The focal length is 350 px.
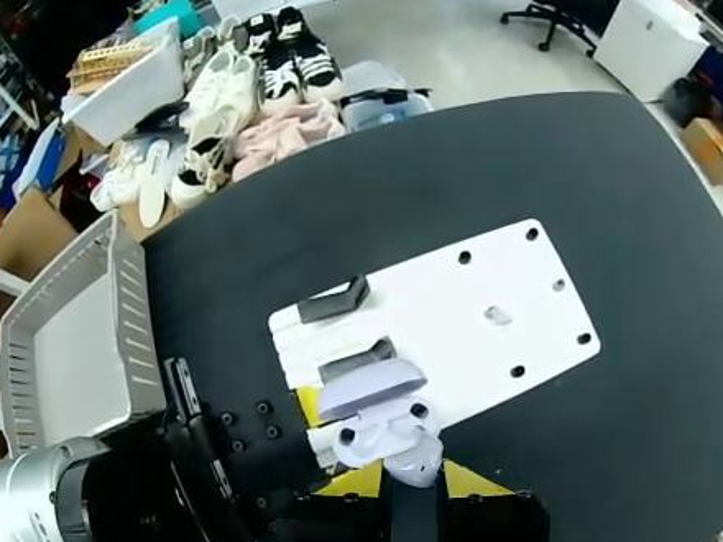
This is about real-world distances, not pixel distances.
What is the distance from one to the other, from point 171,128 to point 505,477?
0.99 meters

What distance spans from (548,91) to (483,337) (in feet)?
5.82

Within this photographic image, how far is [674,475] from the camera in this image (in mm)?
217

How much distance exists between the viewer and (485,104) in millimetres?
425

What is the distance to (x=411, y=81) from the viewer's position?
60.80 inches

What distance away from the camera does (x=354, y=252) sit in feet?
1.17

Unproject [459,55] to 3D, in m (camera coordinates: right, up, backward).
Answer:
(0.478, 1.241, -1.622)

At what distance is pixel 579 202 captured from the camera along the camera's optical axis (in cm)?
35.2

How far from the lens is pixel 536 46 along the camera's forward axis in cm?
163.9

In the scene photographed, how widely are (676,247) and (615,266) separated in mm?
127

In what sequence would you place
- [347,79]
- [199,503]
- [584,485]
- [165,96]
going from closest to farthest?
[199,503] → [584,485] → [165,96] → [347,79]

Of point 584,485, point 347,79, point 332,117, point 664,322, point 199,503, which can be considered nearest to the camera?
point 199,503

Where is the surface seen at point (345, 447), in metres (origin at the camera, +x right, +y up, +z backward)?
(-0.009, -0.075, -0.135)

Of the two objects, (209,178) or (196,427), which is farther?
(209,178)

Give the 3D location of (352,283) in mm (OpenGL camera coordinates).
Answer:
(-8, -11, -308)

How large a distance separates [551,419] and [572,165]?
1.039 ft

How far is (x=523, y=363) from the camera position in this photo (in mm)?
285

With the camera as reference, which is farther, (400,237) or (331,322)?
(400,237)

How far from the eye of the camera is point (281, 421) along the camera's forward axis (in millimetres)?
302

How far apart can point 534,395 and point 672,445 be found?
20.2 cm

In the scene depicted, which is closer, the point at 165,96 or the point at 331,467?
the point at 331,467

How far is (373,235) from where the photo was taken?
14.23 inches

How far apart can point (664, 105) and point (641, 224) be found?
2.13m
